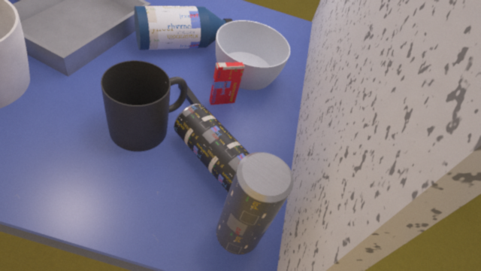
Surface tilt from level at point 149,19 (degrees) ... 34 deg
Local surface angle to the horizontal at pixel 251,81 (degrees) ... 76 deg
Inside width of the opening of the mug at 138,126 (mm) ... 77 millimeters
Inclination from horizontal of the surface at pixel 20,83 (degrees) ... 81 deg
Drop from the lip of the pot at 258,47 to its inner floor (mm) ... 58 millimeters
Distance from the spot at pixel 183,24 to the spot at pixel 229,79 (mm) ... 136 millimeters
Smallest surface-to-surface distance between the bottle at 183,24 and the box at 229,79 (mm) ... 110 millimeters
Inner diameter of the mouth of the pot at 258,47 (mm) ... 121 millimeters
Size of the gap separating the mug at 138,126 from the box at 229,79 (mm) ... 45 millimeters
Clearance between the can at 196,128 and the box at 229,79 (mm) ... 41 millimeters
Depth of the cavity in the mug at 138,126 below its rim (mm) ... 86 millimeters
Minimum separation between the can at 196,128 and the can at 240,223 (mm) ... 10 millimeters
